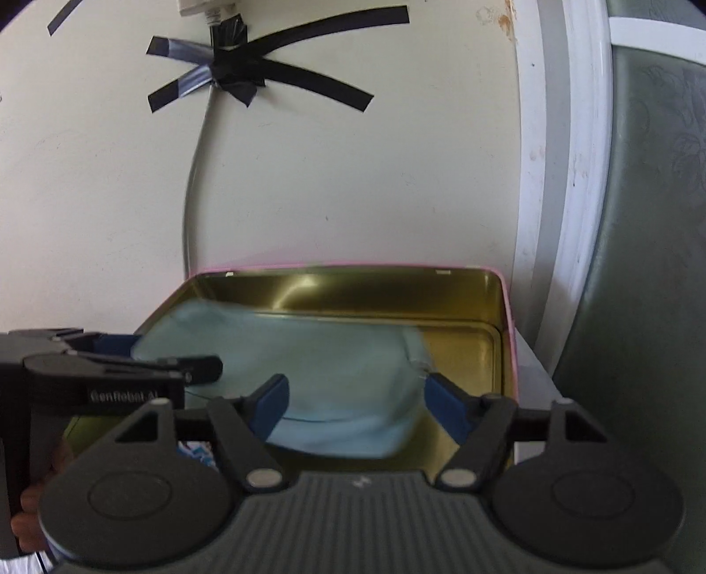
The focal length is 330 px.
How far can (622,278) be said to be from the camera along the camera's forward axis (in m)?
0.197

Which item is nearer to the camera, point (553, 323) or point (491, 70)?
point (491, 70)

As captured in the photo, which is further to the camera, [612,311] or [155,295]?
[155,295]

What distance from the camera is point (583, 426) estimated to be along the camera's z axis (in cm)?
6.9

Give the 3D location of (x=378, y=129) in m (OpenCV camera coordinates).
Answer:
(0.015, -0.156, 0.260)

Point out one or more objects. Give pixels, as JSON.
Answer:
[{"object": "grey cable", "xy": [189, 185]}, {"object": "tin", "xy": [353, 287]}, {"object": "pouch", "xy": [308, 376]}]

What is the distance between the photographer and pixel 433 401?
11.7 centimetres

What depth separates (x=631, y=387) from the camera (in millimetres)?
198

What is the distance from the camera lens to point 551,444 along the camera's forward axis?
0.062 meters

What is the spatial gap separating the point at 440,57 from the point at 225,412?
0.992ft

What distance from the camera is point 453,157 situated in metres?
0.283

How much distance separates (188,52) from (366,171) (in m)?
0.201

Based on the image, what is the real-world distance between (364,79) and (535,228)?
0.214m

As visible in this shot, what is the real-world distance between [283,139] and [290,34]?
0.318ft

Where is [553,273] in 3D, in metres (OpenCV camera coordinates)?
(0.187, -0.032, 0.283)

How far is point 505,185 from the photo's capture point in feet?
0.991

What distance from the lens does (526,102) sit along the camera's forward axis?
0.740 feet

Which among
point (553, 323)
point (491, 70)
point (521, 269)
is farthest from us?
point (521, 269)
